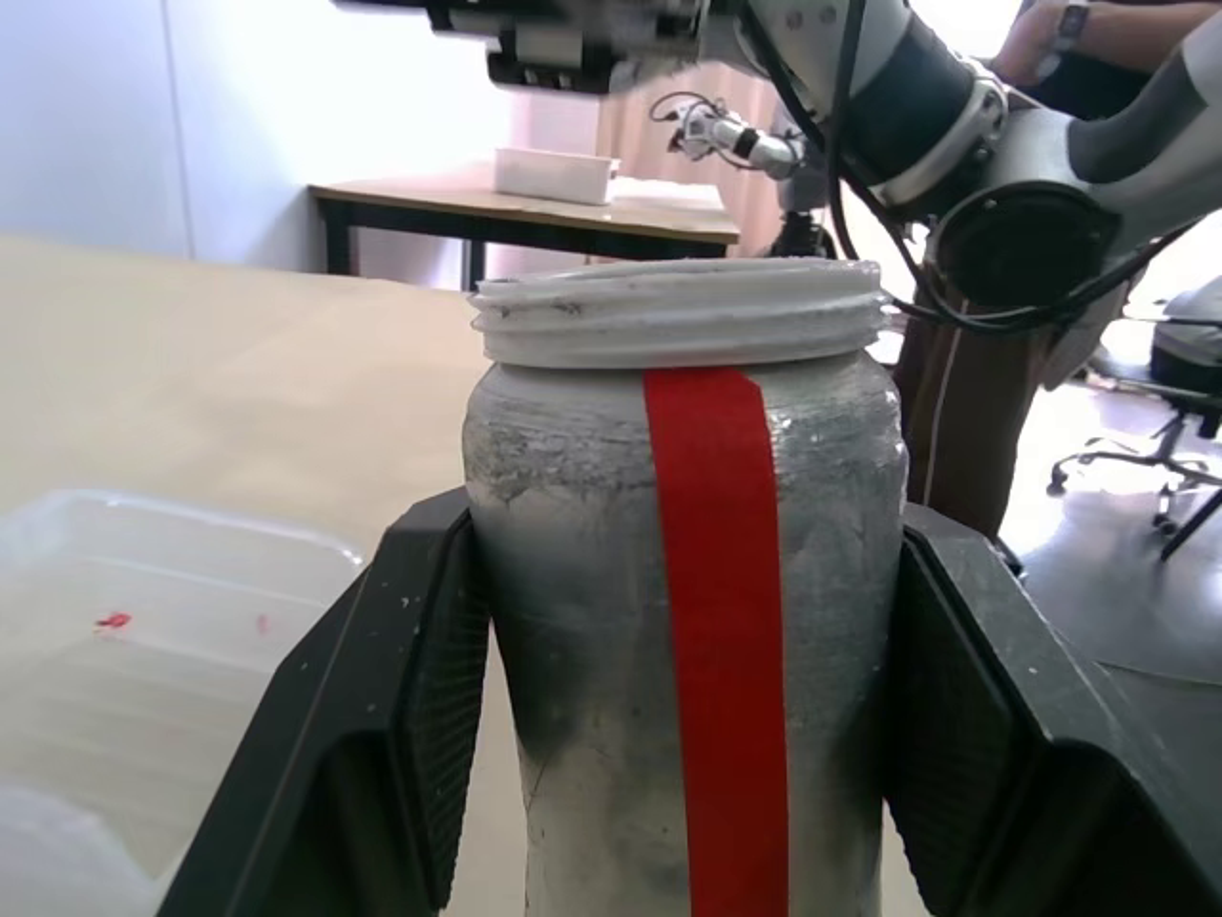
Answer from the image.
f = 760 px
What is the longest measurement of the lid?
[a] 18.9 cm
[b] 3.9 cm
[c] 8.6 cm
b

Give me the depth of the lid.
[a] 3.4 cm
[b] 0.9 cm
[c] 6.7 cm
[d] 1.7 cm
c

